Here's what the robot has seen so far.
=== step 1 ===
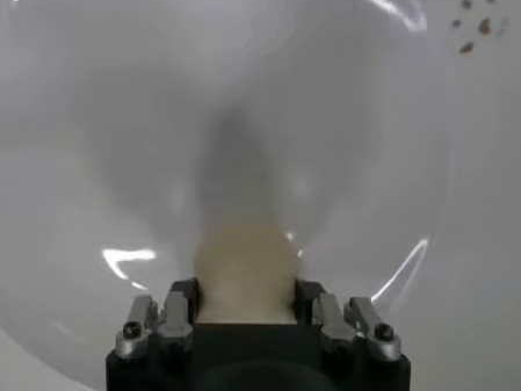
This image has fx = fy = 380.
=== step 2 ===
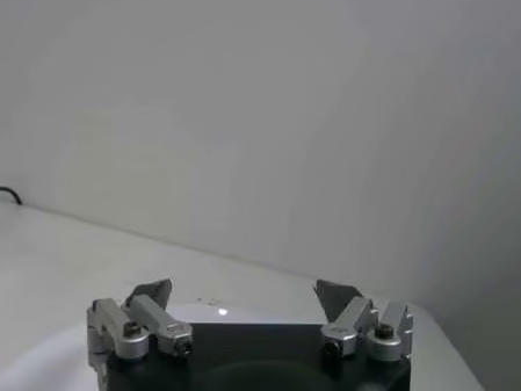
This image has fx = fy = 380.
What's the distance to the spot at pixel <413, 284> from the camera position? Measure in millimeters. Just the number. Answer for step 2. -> 564
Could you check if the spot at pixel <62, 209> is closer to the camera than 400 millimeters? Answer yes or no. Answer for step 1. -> Yes
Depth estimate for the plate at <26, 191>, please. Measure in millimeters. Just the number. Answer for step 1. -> 227
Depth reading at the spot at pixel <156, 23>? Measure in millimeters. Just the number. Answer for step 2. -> 528
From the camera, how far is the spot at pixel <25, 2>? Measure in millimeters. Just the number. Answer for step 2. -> 543
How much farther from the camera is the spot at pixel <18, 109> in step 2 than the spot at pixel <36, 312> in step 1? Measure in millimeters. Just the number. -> 334
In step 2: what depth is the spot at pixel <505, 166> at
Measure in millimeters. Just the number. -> 522
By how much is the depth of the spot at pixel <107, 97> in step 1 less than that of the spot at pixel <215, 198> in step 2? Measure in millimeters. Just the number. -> 332
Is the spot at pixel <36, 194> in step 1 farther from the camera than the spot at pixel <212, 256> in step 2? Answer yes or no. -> No
